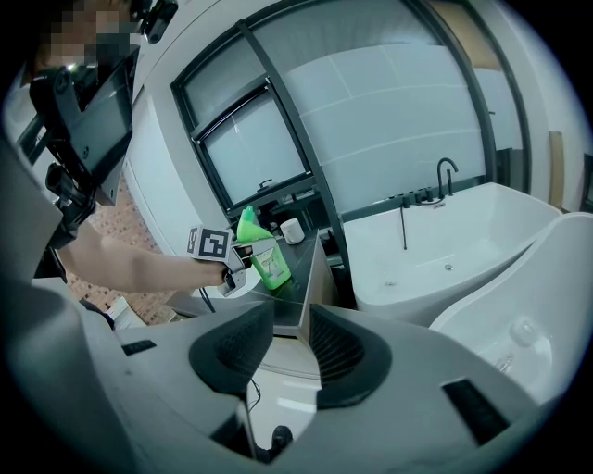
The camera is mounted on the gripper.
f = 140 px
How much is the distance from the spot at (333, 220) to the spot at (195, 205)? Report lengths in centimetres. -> 114.5
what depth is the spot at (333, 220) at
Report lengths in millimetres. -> 1083
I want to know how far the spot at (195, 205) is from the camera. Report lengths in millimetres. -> 1009
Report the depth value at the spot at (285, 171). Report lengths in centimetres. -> 104.8
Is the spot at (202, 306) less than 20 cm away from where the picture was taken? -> no
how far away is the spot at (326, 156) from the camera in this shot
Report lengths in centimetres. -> 94.0
